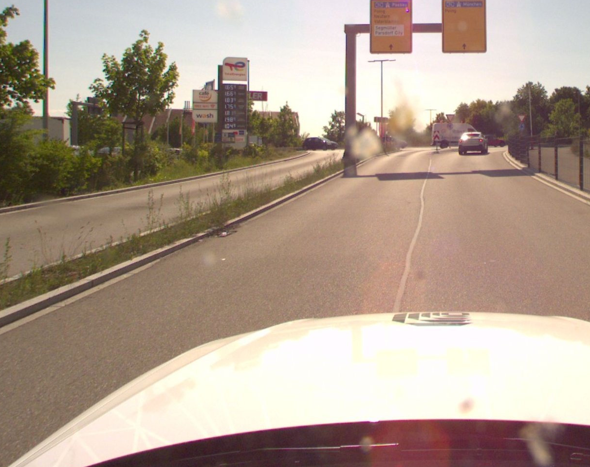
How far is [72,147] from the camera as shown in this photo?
14.6 metres

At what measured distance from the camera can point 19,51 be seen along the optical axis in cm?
1286

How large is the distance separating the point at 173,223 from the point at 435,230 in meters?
4.58

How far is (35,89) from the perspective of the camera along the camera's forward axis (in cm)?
1332

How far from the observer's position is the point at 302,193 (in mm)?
13960

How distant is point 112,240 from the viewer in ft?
24.4

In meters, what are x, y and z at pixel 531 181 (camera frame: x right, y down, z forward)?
(7.06, -1.34, 13.04)

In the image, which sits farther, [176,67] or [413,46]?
[413,46]

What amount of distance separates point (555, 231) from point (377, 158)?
24.4m

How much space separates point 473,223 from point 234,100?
23.3m

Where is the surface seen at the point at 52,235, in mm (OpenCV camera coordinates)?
(-3713, -82, 9158)

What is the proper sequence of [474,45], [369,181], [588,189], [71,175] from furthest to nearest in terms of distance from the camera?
1. [474,45]
2. [369,181]
3. [71,175]
4. [588,189]

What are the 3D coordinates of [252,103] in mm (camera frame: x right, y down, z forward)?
(-2886, -9181, 35037)

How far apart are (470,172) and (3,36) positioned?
14133 mm

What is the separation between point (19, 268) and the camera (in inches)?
262

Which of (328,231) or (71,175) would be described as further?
(71,175)

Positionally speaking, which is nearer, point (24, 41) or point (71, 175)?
point (24, 41)

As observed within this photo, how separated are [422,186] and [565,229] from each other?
7119 mm

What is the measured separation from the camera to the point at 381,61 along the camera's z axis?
3962cm

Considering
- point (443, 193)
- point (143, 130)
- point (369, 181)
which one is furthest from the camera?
point (143, 130)

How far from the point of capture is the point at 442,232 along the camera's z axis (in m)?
7.32

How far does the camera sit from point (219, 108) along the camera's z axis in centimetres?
2882

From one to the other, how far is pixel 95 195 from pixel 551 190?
1164 cm
